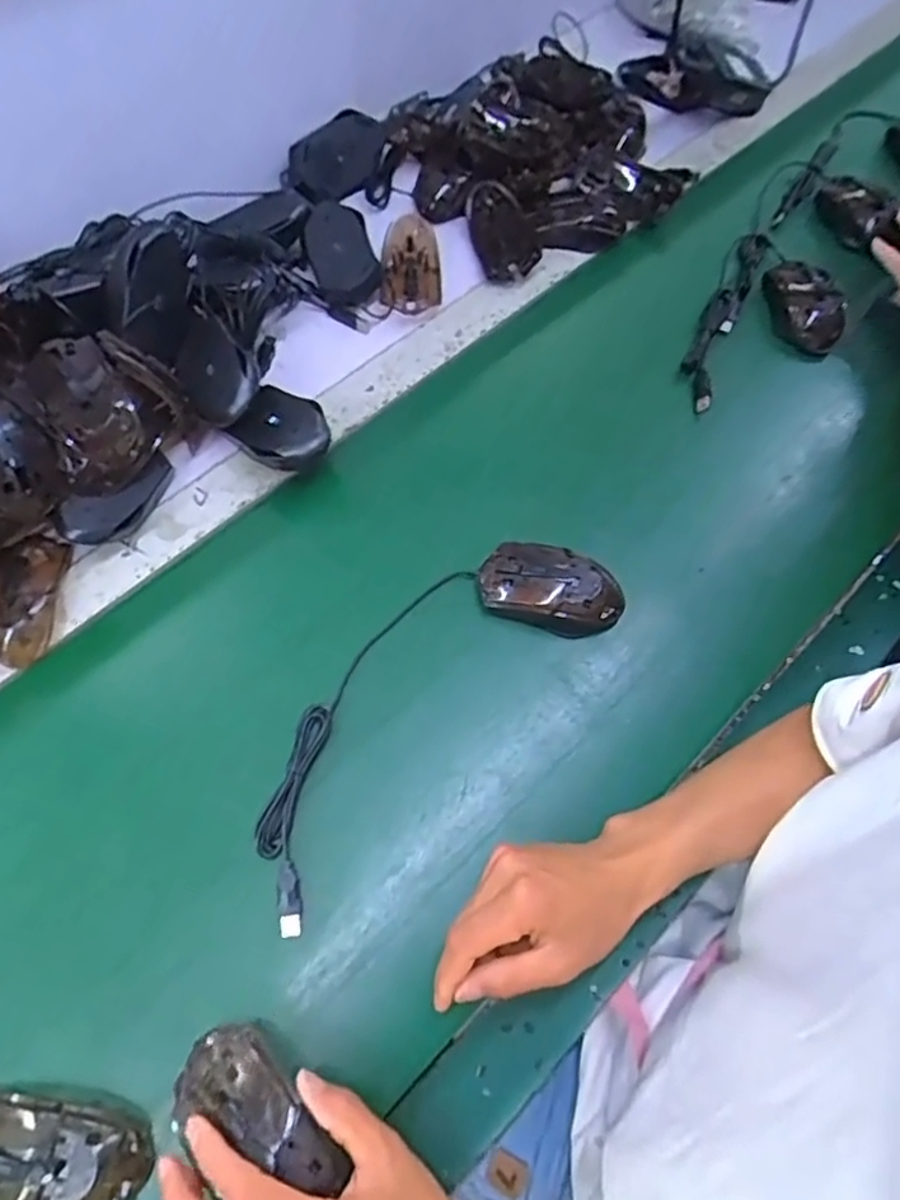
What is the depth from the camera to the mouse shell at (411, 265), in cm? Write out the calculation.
Opposite edges: (411, 212), (411, 317)
Physical size across the line of sight ≈ 10.2 cm
Size in the image = 317 - 212 = 105 px
Focal length ≈ 720 px
Depth = focal length * physical size / size in the image = 720 * 10.2 / 105 = 69.9 cm
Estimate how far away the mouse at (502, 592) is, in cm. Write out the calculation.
Opposite edges: (278, 913), (616, 578)
Physical size across the line of sight ≈ 34.8 cm
Size in the image = sqrt((616 - 278)^2 + (913 - 578)^2) = 476 px
Depth = focal length * physical size / size in the image = 720 * 34.8 / 476 = 52.6 cm
